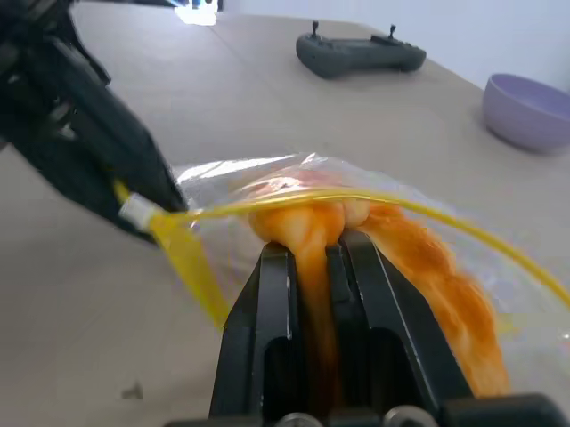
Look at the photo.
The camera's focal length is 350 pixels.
depth of the point at (310, 279): 7.6 centimetres
the point at (436, 268)/the point at (314, 305) farther from lens: the point at (436, 268)
the point at (419, 310) distance from viewpoint: 6.3 centimetres
the soft orange snack at (303, 221) z-depth: 8.3 centimetres
